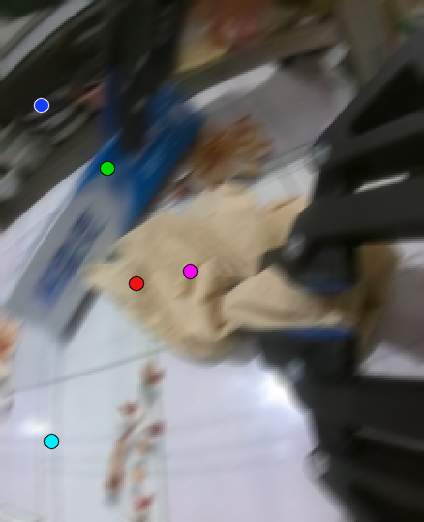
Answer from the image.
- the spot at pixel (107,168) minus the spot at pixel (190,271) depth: 6.1cm
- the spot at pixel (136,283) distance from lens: 12.7cm
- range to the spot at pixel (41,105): 66.2cm
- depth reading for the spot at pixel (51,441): 14.2cm
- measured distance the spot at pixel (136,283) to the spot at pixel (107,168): 9.9cm
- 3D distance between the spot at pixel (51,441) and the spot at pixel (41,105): 85.5cm
